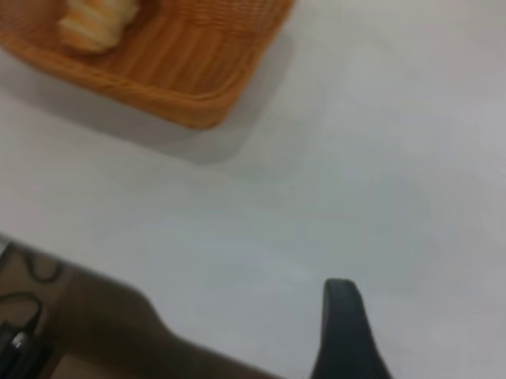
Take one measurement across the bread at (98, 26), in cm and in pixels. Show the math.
Actual size: about 6.8 cm
Edge pixels: (59, 26), (125, 26)
Size in pixels = 125 - 59 = 66 px
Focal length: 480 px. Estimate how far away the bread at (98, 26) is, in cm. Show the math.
Distance = focal length * actual size / size in pixels = 480 * 6.8 / 66 = 49.5 cm
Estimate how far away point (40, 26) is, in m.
0.550
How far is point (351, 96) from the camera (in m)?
0.537
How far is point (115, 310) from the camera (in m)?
1.352
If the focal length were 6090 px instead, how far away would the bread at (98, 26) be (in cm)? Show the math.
Distance = focal length * actual size / size in pixels = 6090 * 6.8 / 66 = 627.5 cm
